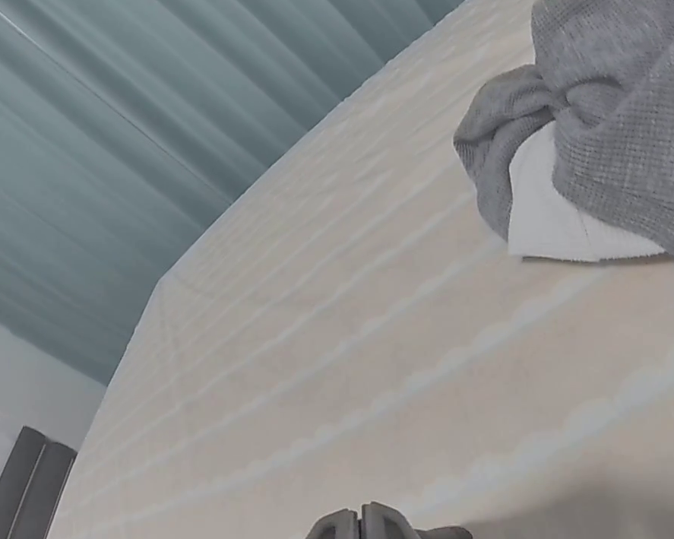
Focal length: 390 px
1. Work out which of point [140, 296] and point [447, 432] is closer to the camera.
point [447, 432]
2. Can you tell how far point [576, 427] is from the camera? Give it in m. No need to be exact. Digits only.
0.16
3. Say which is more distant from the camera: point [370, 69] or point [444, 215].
point [370, 69]
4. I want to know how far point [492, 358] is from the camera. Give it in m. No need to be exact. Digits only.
0.22
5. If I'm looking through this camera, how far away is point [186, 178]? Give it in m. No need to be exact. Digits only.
1.53
